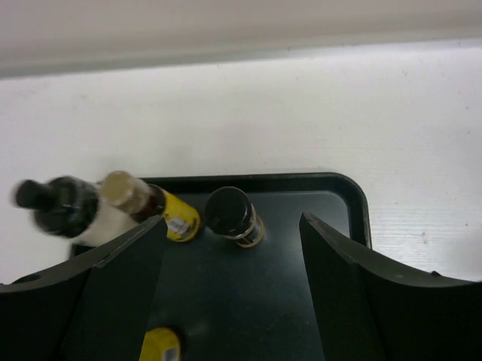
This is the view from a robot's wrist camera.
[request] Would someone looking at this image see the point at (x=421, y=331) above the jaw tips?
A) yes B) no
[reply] B)
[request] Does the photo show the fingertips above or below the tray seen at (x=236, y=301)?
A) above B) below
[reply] A)
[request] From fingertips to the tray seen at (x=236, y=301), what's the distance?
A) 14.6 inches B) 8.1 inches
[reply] B)
